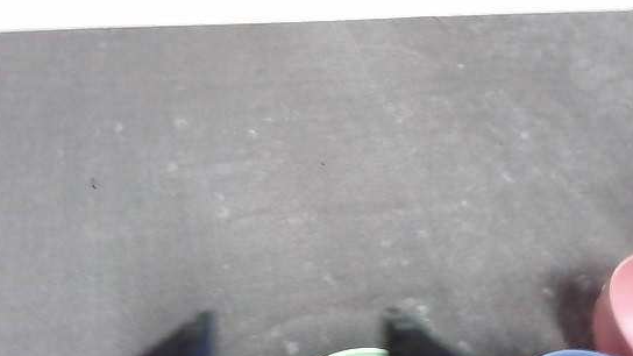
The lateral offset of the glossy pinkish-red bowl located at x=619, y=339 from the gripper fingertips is 23 cm to the right.
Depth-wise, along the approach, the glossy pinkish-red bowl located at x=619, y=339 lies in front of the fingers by 22 cm.
